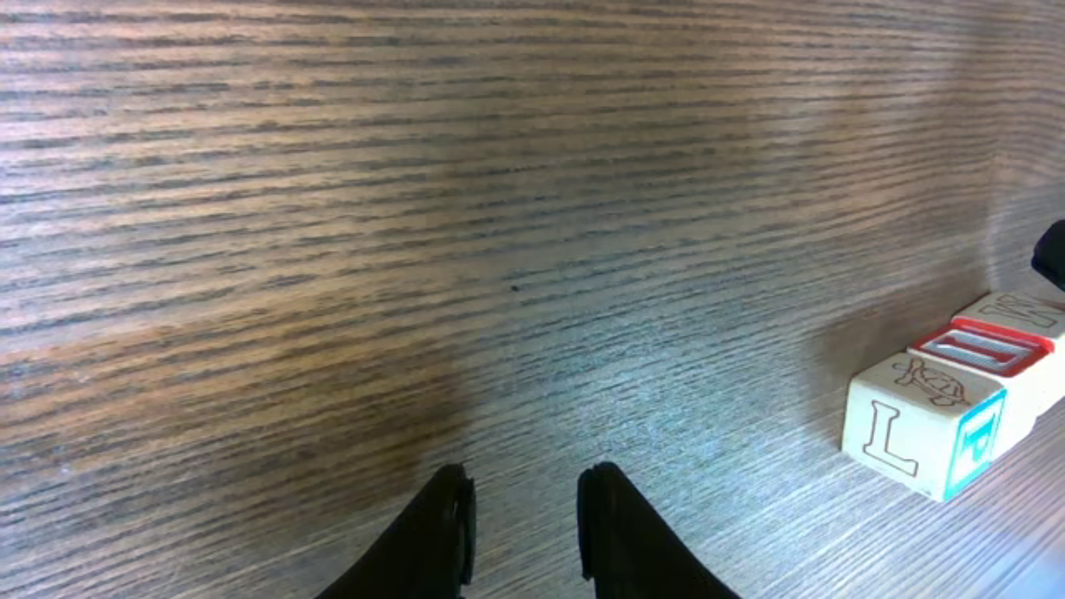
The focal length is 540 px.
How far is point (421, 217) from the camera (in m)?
0.089
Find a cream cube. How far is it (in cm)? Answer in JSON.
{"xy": [926, 406], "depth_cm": 15.3}
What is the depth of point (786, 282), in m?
0.142
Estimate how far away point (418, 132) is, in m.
0.086
